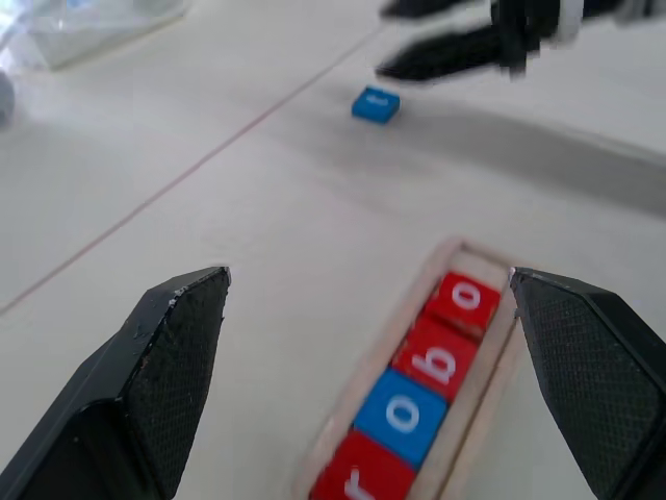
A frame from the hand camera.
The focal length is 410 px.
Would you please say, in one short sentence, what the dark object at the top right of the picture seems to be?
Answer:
It looks like part of another robot gripper, with dark fingers.
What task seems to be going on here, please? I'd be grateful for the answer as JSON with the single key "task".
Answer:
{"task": "Arranging lettered blocks in a narrow wooden tray, perhaps to spell a word"}
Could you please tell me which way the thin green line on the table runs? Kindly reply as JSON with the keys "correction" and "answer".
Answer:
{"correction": "The thin line on the table is reddish, not green.", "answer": "It runs diagonally, from the left edge up towards the top of the picture."}
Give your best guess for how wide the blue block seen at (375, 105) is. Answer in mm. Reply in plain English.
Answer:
The real-world width of the blue block seen at (375, 105) is close to 33 mm.
